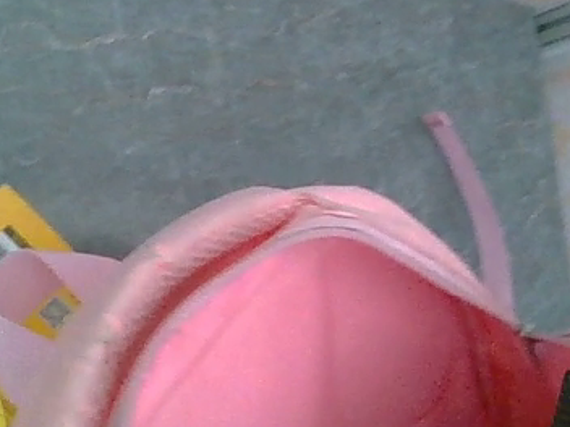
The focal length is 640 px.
What's the length of the vector from the spot at (161, 180) to the spot at (447, 220)? (in cm) Use a full sentence.
Between the spot at (161, 180) and the spot at (447, 220), the distance is 27.6 cm.
Guess how far the spot at (161, 180) is from the lens. (in cm) Use a full sentence.
The spot at (161, 180) is at a depth of 39.6 cm.
What is the distance between the spot at (133, 190) and the spot at (285, 50), measured point to point? (in cm) Use a full sentence.
distance from the spot at (133, 190) to the spot at (285, 50) is roughly 16.6 cm
